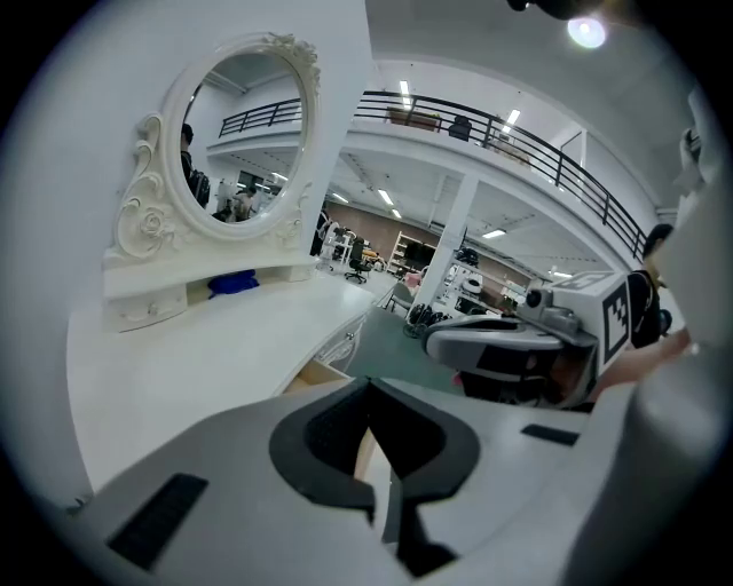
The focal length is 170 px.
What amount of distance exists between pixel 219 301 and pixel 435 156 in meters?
3.003

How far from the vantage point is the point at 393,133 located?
2047 mm

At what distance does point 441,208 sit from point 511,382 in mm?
4682

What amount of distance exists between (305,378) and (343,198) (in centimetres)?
493.0

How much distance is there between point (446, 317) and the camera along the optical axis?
2206 millimetres

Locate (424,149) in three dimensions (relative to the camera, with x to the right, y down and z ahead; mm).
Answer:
(877, -2155, 2068)

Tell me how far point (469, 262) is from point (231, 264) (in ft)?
9.187

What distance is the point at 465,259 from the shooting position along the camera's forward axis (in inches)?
94.34

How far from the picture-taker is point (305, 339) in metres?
0.388

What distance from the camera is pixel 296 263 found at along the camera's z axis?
0.632 meters

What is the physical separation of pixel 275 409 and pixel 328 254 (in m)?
0.794

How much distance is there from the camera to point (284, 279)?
0.661 metres

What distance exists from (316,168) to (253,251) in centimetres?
45.9

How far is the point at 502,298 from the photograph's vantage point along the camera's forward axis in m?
2.354

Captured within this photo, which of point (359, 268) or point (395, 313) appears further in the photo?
point (359, 268)

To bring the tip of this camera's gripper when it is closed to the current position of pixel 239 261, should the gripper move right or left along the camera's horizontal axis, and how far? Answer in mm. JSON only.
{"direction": "left", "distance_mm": 380}

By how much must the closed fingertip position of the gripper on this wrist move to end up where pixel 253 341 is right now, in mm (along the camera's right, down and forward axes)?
(-243, 49, 210)

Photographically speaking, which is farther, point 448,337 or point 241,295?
point 241,295

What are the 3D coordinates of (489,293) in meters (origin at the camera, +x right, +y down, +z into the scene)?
(1.970, 0.006, 2.405)

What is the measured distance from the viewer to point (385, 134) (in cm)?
211.8

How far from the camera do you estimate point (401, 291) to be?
10.029 feet

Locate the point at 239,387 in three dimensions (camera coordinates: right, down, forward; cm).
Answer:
(-19.8, 14.9, 21.8)

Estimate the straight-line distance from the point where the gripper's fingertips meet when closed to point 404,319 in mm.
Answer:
2780

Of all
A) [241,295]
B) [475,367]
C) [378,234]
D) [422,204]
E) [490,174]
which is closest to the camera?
[475,367]

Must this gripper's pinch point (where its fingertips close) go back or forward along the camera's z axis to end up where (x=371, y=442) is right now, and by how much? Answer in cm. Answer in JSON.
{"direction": "forward", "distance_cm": 16.1}

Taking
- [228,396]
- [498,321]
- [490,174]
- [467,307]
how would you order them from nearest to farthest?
[498,321] < [228,396] < [490,174] < [467,307]
